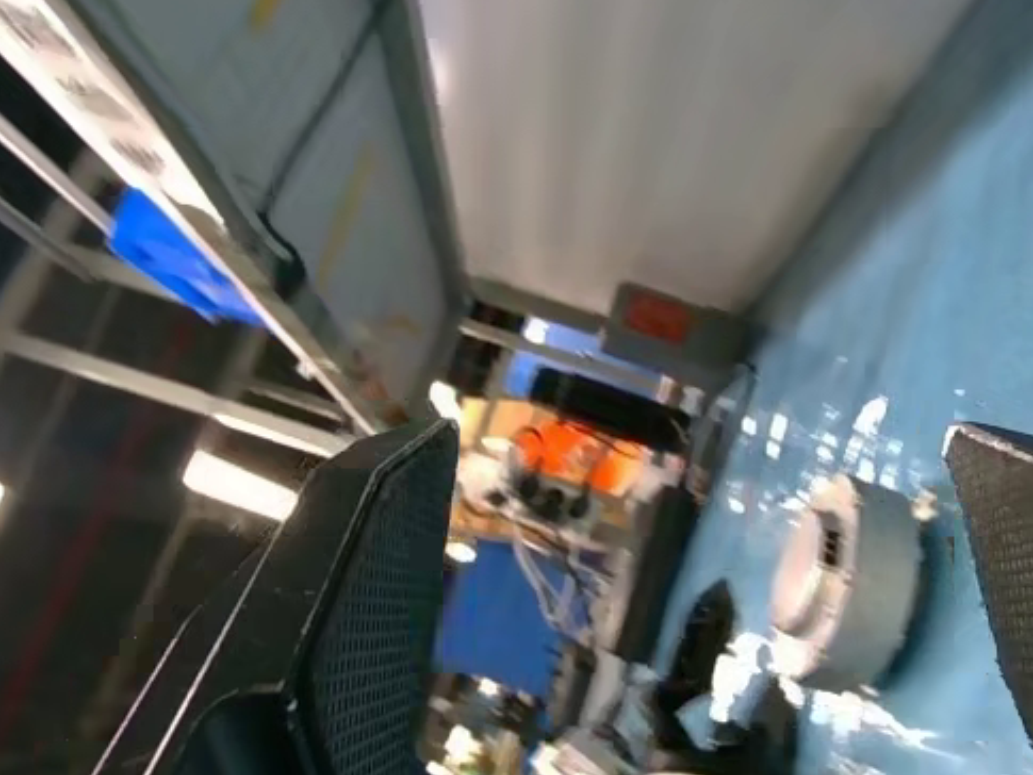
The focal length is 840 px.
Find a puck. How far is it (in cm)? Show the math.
Location: (855, 571)
Endpoints: (815, 687), (875, 487)
Span in pixels = sqrt((875 - 815)**2 + (687 - 487)**2) = 209 px
Real span ~ 8.7 cm
Depth = focal length * real span / span in pixels = 840 * 8.7 / 209 = 35.0 cm
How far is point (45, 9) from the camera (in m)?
0.304
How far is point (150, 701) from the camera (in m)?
0.060
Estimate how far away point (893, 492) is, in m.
0.361
